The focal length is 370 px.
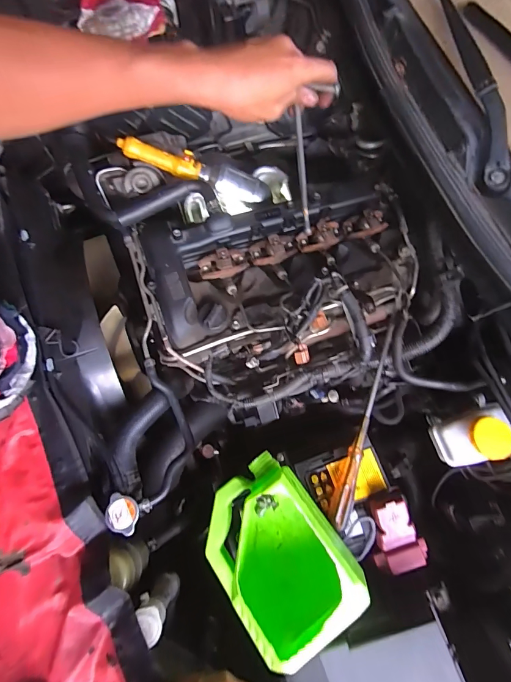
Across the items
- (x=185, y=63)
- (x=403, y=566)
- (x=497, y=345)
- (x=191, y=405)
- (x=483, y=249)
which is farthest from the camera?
(x=191, y=405)

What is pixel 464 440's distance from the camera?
0.555m

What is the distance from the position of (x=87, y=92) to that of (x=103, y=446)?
0.476m

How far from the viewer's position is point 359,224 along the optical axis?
27.38 inches

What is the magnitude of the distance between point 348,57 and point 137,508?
1.046 metres

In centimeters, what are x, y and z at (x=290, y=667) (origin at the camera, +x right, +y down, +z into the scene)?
(4.2, 37.0, 45.5)

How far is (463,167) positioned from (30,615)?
88.5 cm

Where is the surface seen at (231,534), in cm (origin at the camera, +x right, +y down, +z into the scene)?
(-3.2, 27.5, 56.1)

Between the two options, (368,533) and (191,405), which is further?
(191,405)

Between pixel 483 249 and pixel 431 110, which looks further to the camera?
pixel 431 110

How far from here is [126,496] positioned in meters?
0.549

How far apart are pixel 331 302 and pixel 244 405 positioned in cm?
23.3

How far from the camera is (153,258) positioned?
2.056 feet

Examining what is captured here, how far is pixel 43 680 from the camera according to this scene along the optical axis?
0.503 m

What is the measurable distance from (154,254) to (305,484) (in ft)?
1.479

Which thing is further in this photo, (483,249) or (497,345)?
(497,345)

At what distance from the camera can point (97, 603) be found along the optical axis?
50.4cm

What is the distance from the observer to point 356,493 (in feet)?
1.929

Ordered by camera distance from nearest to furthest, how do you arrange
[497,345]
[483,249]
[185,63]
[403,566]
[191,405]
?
[185,63], [483,249], [403,566], [497,345], [191,405]

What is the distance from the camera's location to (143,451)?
2.326 ft

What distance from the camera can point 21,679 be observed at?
0.509 meters

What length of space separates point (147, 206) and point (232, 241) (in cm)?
16.4

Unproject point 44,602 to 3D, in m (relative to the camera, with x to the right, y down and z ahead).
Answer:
(-0.285, 0.349, 0.533)
